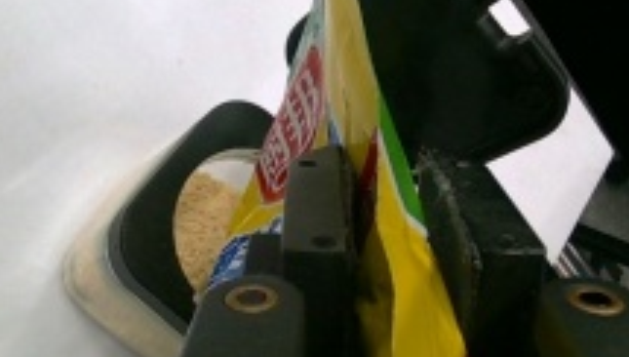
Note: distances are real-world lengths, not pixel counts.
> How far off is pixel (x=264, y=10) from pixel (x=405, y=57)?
around 15.5 cm
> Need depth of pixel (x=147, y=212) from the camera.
around 18.7 cm
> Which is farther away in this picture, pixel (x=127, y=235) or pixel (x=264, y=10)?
pixel (x=264, y=10)
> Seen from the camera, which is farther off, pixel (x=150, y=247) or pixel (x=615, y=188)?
pixel (x=615, y=188)
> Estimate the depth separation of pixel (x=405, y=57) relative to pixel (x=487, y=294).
around 11.5 cm
